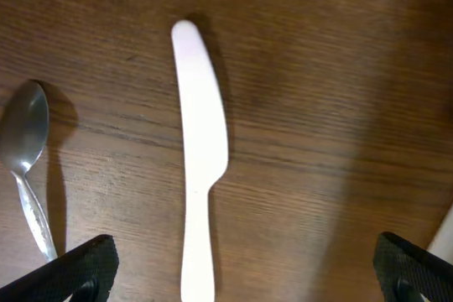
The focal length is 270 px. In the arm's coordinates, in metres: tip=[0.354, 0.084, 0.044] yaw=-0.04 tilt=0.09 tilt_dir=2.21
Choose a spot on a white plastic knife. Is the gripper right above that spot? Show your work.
White plastic knife: pixel (200, 151)
Where the gripper would land: (251, 177)
Offset right in the picture ~ -0.027 m
Offset up in the picture ~ 0.015 m
Picture right, in the arm's axes = (cos(yaw), sin(yaw)) = (cos(-0.04), sin(-0.04)) = (0.999, -0.040)
Picture up, in the arm's axes = (-sin(yaw), cos(yaw)) = (0.040, 0.999)
Move = offset right * picture right + offset up * picture up = -0.027 * (0.999, -0.040) + 0.015 * (0.040, 0.999) = (-0.026, 0.016) m
Target = tip + move = (0.354, 0.084) + (-0.026, 0.016) = (0.328, 0.100) m
Distance to move = sqrt((-0.026)**2 + 0.016**2) = 0.031 m
Lined up (within 0.02 m)? 0.031 >= 0.02, so no
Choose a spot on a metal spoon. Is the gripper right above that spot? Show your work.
Metal spoon: pixel (24, 143)
Where the gripper would land: (251, 177)
Offset right in the picture ~ -0.109 m
Offset up in the picture ~ 0.022 m
Picture right, in the arm's axes = (cos(yaw), sin(yaw)) = (cos(-0.04), sin(-0.04)) = (0.999, -0.040)
Picture up, in the arm's axes = (-sin(yaw), cos(yaw)) = (0.040, 0.999)
Move = offset right * picture right + offset up * picture up = -0.109 * (0.999, -0.040) + 0.022 * (0.040, 0.999) = (-0.108, 0.026) m
Target = tip + move = (0.354, 0.084) + (-0.108, 0.026) = (0.246, 0.110) m
Distance to move = sqrt((-0.108)**2 + 0.026**2) = 0.111 m
Lined up (within 0.02 m)? 0.111 >= 0.02, so no
